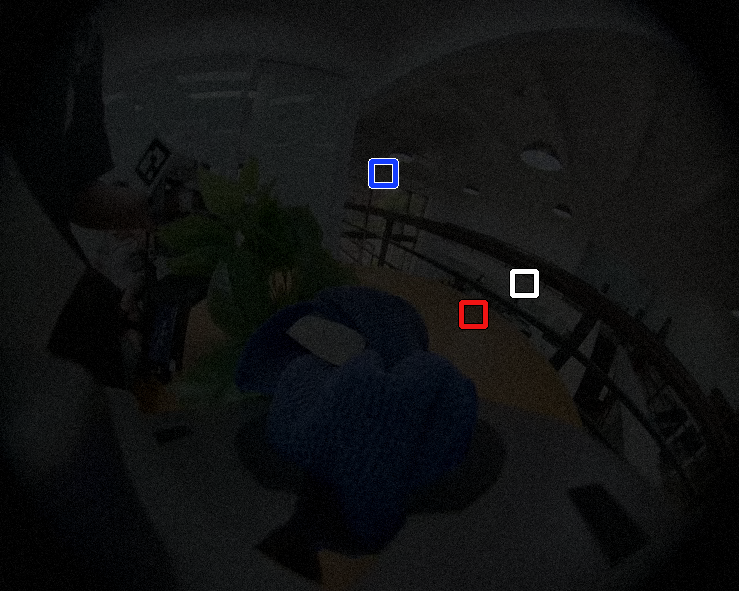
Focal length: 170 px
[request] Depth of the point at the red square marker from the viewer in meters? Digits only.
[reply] 0.57
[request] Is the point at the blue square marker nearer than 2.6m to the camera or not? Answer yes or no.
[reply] No
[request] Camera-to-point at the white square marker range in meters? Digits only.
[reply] 4.75
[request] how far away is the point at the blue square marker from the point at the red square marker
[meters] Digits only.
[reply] 5.33
